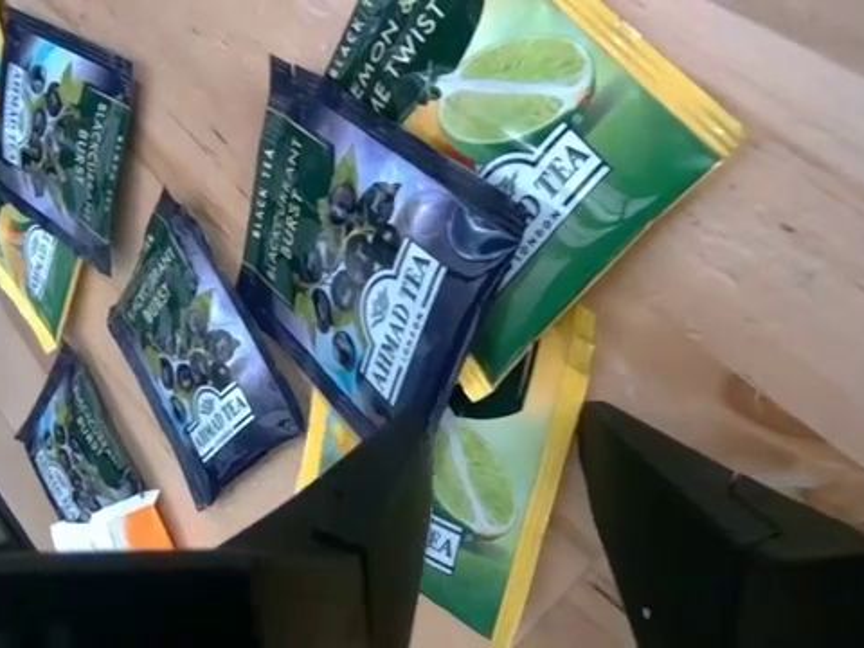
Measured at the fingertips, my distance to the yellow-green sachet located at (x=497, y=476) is 0.4 in.
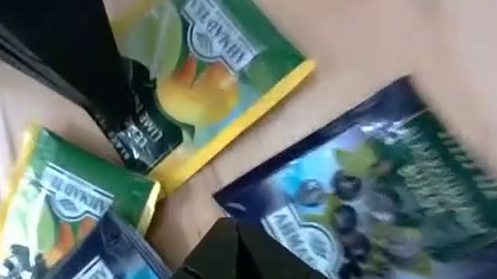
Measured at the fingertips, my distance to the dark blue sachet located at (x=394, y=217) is 1.8 in.
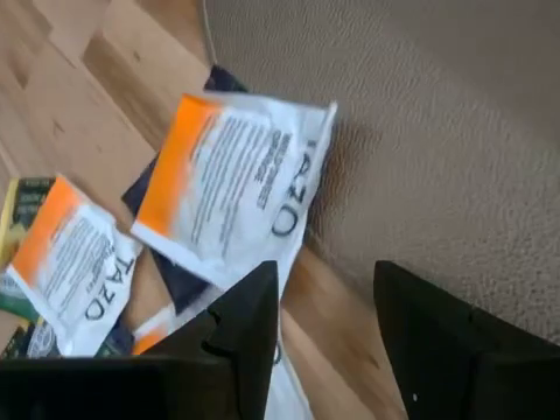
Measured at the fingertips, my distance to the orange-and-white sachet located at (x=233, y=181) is 1.9 in.
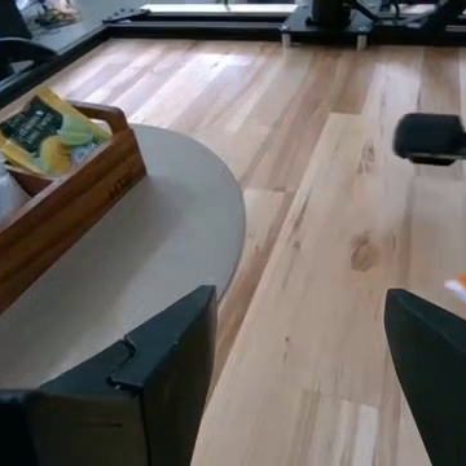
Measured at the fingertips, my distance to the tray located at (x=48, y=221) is 10.2 in.
